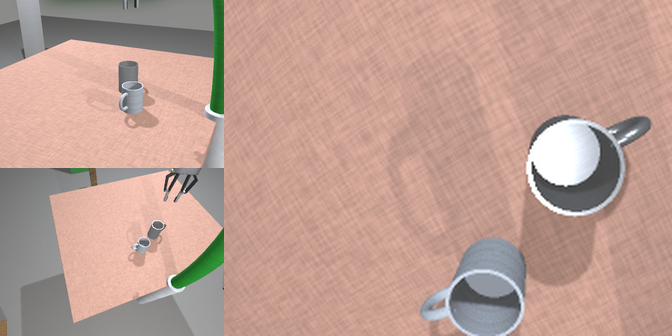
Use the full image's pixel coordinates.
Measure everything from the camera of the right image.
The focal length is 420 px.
Can you tell how far the mug seen at x=579, y=162 is from the camera?
=> 36.9 centimeters.
Let me know the depth of point x=313, y=43.
=> 40.7 centimeters.
Find out if point x=266, y=121 is farther than 80 centimeters from the camera
Yes or no?
=> No.
In this picture, how far from the camera is point x=225, y=58?
=> 43.1 centimeters.
